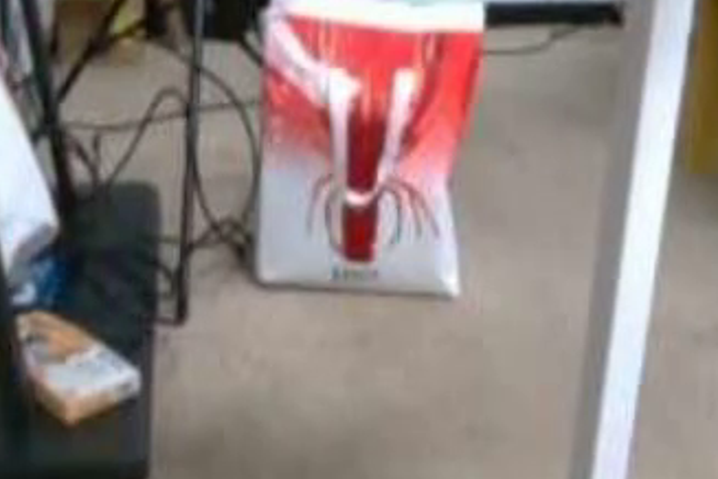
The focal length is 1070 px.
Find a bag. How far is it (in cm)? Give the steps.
Location: (369, 82)
Opposite edges: (264, 136), (457, 148)
Span in the image = sqrt((457 - 264)**2 + (148 - 136)**2) = 193 px
Actual span ~ 27.2 cm
Depth = focal length * actual span / span in the image = 1070 * 27.2 / 193 = 150.8 cm
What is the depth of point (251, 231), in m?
1.691
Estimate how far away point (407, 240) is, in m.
1.545
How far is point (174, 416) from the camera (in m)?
1.284
